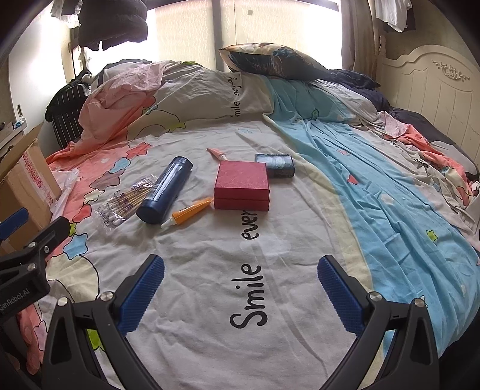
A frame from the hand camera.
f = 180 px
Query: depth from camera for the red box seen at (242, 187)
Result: 22.2 cm.
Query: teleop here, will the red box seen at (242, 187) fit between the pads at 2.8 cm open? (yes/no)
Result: No.
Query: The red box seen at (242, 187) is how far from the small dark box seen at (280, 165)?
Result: 9.5 cm.
